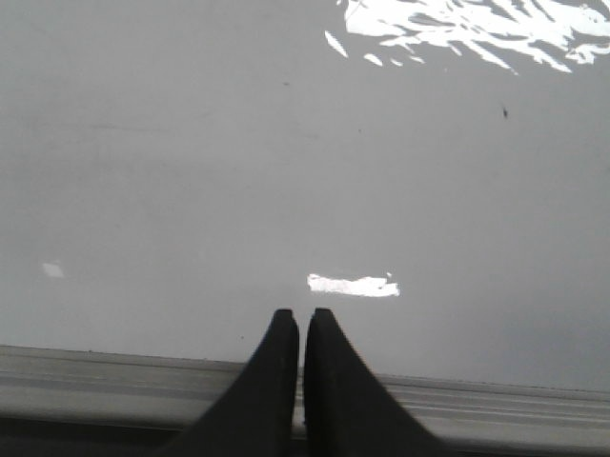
Query: In three-dimensional space, how far apart are the surface at column 562, row 226 and the surface at column 392, row 433?
A) 122 mm
B) 445 mm
C) 233 mm
Result: A
Query: What's the depth to the surface at column 562, row 226?
A) 160 mm
B) 86 mm
C) 298 mm
D) 556 mm
Result: A
Query: what's the real distance the surface at column 275, row 130 to the surface at column 297, row 412
A) 95 mm
B) 57 mm
Result: A
Query: Tell me how far into the scene the surface at column 297, row 412 sits, measured from the camera.
A) 52 mm
B) 93 mm
C) 165 mm
D) 293 mm
Result: B
Query: the surface at column 392, row 433 vs the surface at column 275, row 130, which is further away
A) the surface at column 275, row 130
B) the surface at column 392, row 433
Result: A
Query: At what distance from the camera does the surface at column 268, row 305 appear?
A) 151 mm
B) 778 mm
C) 451 mm
D) 261 mm
Result: A
Query: I'd like to know the distance between the surface at column 268, row 305 and the surface at column 445, row 357.
A) 58 mm
B) 29 mm
C) 14 mm
Result: A
Query: How far into the scene is the surface at column 445, row 357, counting from the camera?
A) 149 mm
B) 41 mm
C) 79 mm
D) 22 mm
Result: A
